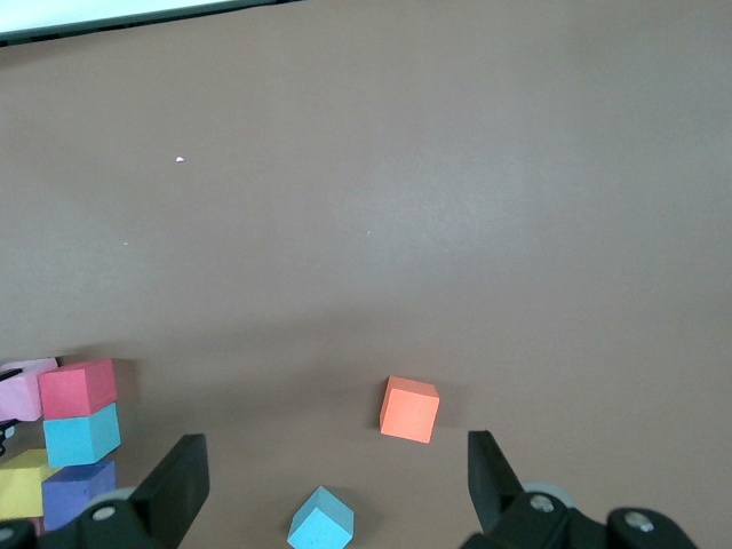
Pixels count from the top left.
If the fingers spread to 100 millimeters, is the cube near (410, 405) narrow enough for them? Yes or no? yes
Without touching the camera, which way should the yellow block near (24, 474) be moved sideways so that it's centred horizontally in the frame? right
Work out the camera-relative left/right, up/down and forward/back move that takes the yellow block near (24, 474) to the spot where the blue block near (77, 440) is. (Unit: millimeters) Use signs: + is right and down and forward. +74, -46, -11
